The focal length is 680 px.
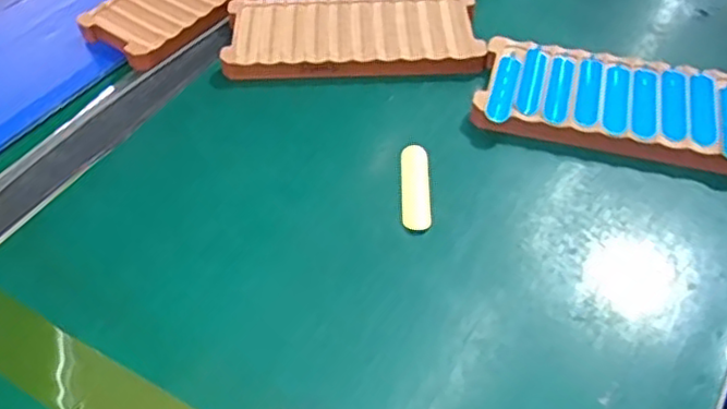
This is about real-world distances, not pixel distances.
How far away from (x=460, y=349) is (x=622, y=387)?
0.07 meters

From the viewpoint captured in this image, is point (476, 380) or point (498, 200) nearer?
point (476, 380)

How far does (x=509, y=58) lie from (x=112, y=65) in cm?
27.5

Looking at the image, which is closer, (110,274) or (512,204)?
(110,274)

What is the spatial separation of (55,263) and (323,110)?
0.19 metres

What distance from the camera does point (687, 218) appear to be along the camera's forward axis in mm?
382

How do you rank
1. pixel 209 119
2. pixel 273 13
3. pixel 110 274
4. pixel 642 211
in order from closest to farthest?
pixel 110 274
pixel 642 211
pixel 209 119
pixel 273 13

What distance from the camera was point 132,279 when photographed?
1.137ft

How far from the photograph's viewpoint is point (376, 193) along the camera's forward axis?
391mm

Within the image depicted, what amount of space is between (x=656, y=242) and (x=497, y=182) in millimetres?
88

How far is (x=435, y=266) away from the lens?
0.36 metres

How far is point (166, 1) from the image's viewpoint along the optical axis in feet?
1.63

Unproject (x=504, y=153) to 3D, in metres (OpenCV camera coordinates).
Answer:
(0.083, -0.031, 0.416)

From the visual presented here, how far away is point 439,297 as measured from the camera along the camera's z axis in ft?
1.15

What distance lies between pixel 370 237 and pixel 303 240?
0.118 feet

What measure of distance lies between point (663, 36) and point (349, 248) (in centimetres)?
28.8

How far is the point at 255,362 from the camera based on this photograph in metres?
0.32

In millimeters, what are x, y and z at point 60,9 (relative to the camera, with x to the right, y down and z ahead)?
(-248, -160, 528)

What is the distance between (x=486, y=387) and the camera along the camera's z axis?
319 mm

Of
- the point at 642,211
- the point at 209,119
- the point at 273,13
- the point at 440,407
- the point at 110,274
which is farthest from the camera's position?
the point at 273,13

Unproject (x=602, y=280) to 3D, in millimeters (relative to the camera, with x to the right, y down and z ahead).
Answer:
(120, 38, 360)

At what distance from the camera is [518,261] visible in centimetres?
36.7

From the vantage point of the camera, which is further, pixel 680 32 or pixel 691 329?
pixel 680 32
